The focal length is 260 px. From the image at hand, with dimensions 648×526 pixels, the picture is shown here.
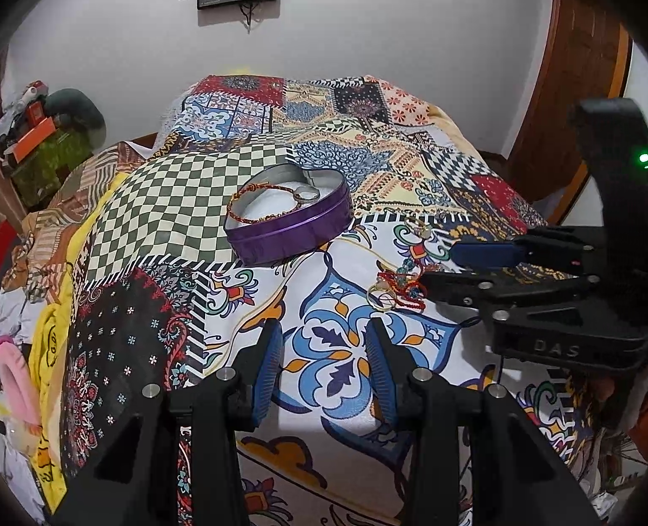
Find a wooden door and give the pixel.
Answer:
(577, 95)

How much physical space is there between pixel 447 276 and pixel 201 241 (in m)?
0.199

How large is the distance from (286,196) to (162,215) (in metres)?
0.125

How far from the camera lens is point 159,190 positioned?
0.233 m

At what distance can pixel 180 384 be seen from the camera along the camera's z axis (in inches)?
4.88

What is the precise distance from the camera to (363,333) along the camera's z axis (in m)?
0.133

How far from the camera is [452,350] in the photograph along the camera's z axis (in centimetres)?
11.9

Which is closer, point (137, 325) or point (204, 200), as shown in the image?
point (137, 325)

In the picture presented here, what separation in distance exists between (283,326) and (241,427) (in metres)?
0.080

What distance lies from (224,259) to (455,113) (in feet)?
6.349

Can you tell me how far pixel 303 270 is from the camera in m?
0.174

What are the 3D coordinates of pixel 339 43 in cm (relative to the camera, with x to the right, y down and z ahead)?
(8.3, -117.9, 101.0)

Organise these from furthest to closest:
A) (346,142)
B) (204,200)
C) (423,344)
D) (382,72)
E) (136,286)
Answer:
(382,72)
(346,142)
(204,200)
(136,286)
(423,344)

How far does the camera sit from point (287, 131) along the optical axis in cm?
45.5

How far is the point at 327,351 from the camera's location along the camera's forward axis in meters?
0.122

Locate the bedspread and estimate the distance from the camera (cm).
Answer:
(164, 208), 22.2 cm

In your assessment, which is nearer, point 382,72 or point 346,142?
point 346,142

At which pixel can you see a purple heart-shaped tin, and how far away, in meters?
(289, 233), 0.177 meters

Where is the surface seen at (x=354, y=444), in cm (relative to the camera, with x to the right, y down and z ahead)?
(1.3, 7.7, 8.9)

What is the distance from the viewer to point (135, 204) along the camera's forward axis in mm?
216

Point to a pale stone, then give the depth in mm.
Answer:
(418, 229), 200 mm
